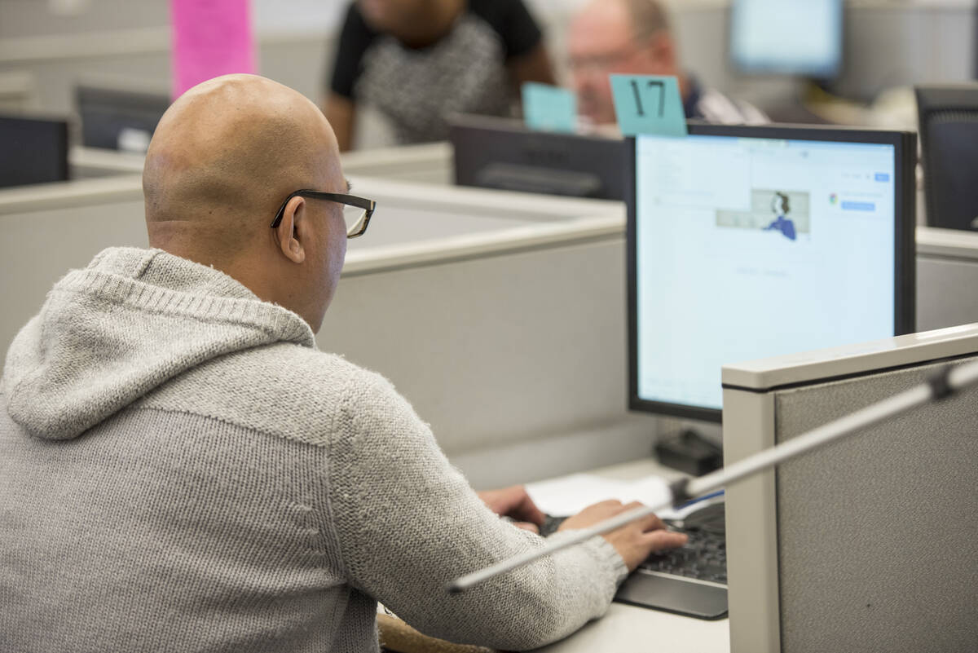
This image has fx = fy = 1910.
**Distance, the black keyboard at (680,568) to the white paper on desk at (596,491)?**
0.27 metres

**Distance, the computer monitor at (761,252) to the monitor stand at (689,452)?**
0.32 metres

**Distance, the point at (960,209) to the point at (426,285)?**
0.63 metres

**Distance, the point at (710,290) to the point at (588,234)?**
0.23 metres

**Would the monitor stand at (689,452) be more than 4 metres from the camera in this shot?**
no

